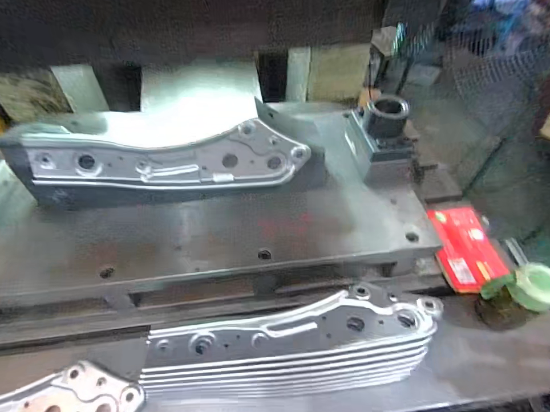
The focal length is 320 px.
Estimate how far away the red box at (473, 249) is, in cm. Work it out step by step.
Edge pixels: (430, 209), (478, 293)
True size: about 19.7 cm
Size in the image = sqrt((478 - 430)^2 + (293 - 209)^2) = 97 px
Distance = focal length * true size / size in the image = 320 * 19.7 / 97 = 65.0 cm
